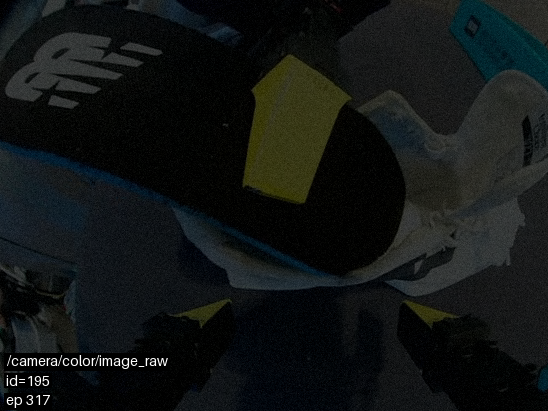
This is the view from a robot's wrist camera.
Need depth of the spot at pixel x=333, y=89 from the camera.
about 61 millimetres
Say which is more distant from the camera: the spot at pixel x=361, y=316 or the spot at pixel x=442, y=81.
the spot at pixel x=442, y=81
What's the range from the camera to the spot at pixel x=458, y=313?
about 148 millimetres
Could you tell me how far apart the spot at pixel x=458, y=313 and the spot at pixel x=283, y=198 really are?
about 215 millimetres
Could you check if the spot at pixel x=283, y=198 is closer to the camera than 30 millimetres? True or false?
false
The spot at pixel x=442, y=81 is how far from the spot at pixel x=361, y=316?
about 369 millimetres
